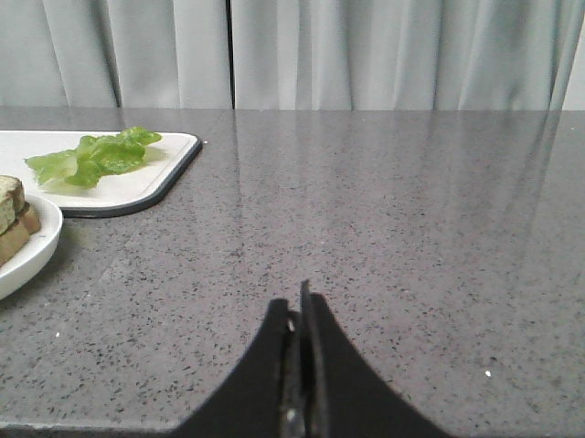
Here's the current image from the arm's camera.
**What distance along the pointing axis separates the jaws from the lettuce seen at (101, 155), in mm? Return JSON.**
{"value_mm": 353}

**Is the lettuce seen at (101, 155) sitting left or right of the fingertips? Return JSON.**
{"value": "left"}

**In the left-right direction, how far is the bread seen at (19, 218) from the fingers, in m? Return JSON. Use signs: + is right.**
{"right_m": -0.200}

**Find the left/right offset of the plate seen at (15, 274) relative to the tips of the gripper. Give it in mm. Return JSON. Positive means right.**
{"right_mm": -165}

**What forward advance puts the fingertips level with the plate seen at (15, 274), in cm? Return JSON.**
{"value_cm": 13.7}

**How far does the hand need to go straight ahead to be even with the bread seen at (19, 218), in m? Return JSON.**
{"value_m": 0.206}

